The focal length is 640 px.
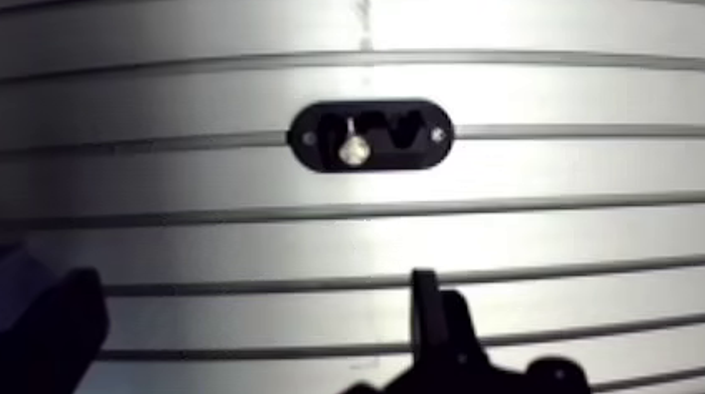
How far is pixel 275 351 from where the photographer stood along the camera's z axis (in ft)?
1.459

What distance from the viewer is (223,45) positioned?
0.397 m

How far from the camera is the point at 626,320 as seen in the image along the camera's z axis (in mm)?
447

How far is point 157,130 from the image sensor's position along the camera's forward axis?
1.329ft

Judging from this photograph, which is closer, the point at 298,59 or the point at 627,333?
the point at 298,59

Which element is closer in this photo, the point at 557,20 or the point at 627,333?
the point at 557,20

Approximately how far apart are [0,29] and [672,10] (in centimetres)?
47.6

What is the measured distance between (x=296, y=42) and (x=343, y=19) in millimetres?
33

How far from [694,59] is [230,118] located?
0.334 meters

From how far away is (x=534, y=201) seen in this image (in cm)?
43.2

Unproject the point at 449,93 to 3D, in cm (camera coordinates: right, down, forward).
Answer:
(6.3, -6.7, 40.9)

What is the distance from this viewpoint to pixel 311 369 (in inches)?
17.28

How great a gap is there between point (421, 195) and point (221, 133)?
0.137 m

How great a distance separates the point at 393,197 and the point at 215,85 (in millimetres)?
137

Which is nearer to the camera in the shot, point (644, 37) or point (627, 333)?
point (644, 37)

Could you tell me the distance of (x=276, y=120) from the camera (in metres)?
0.408

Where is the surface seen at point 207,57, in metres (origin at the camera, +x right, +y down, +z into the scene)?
(-0.094, -0.090, 0.398)

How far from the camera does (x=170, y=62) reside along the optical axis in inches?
15.66

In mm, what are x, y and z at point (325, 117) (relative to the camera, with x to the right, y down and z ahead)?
(-17, -50, 399)

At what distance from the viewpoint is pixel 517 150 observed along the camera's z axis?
0.419 m
